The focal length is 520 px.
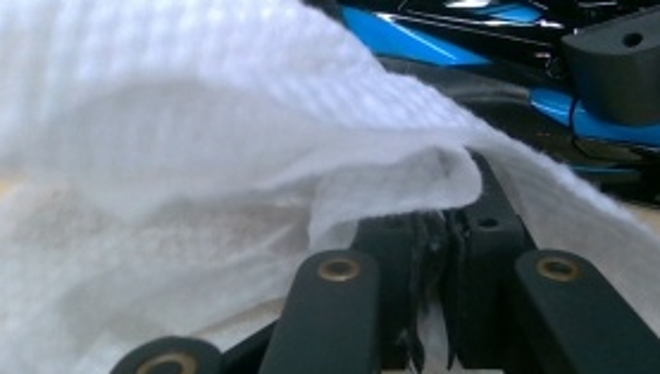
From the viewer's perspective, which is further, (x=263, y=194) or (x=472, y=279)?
(x=263, y=194)

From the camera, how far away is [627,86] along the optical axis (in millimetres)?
84

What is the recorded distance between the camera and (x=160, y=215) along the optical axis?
0.304ft

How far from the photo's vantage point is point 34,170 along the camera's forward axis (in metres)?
0.09

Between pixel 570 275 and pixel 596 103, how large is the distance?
4.3 centimetres

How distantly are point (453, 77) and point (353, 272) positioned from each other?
51mm

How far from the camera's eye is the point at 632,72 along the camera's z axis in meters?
0.08

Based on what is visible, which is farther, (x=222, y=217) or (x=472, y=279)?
(x=222, y=217)

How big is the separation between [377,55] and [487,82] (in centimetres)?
2.3

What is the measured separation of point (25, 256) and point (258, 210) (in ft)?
0.13

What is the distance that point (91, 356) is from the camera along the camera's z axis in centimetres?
8.6

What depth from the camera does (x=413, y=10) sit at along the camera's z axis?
0.348 ft

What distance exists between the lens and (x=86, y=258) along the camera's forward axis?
0.297 feet

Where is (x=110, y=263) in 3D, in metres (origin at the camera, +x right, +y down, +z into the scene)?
(-0.037, 0.013, 0.091)

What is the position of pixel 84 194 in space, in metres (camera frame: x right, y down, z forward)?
(-0.042, 0.001, 0.092)

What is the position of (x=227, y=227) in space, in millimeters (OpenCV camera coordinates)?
(-18, 7, 94)

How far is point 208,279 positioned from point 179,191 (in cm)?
1.6

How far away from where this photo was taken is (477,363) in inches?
2.90

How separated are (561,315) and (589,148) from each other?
2.39 inches

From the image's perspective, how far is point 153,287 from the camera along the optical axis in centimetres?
9.1

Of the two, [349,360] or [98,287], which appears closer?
[349,360]
